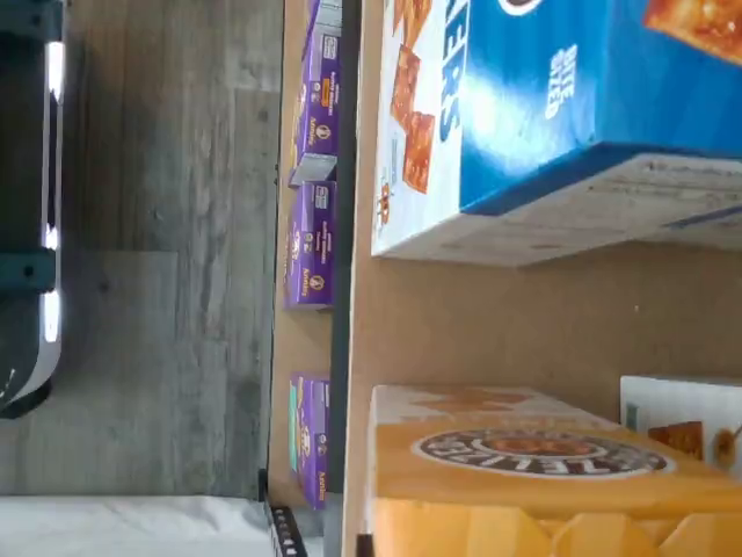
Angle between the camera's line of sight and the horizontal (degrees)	78 deg
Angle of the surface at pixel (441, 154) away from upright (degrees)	1 deg
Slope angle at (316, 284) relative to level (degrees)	1 deg
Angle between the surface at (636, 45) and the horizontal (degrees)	19 deg
